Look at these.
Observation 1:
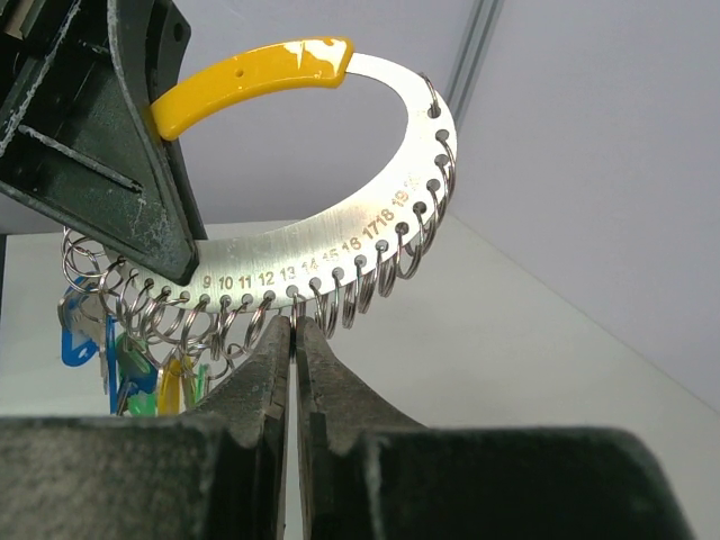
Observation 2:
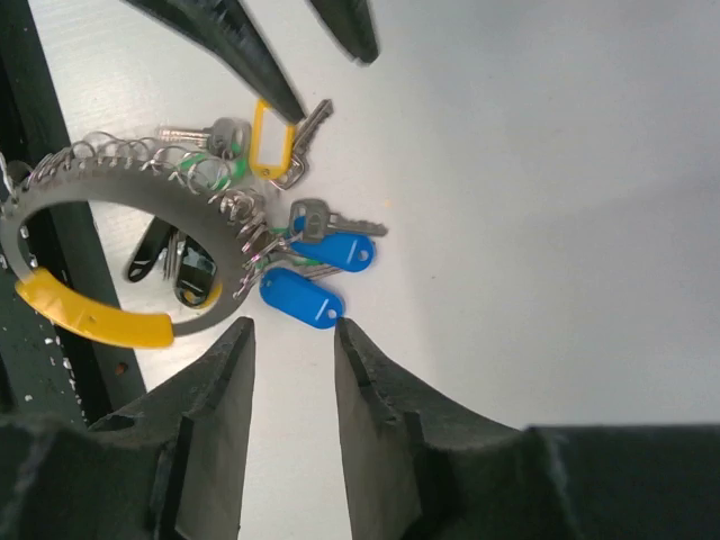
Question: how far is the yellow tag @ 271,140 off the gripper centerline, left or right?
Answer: 1.2 centimeters left

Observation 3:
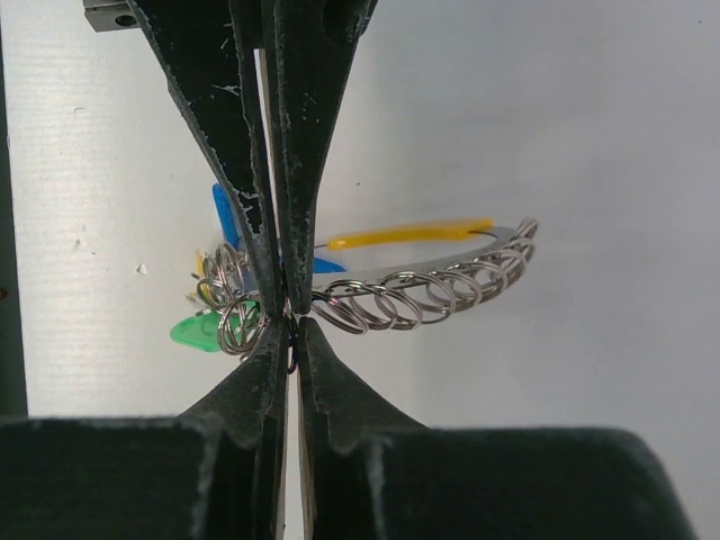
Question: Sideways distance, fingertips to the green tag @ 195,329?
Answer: 5.8 centimeters left

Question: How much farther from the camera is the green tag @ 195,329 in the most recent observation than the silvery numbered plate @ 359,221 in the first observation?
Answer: 13.3 centimeters

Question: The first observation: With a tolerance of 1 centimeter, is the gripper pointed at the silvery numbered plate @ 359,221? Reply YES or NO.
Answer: NO

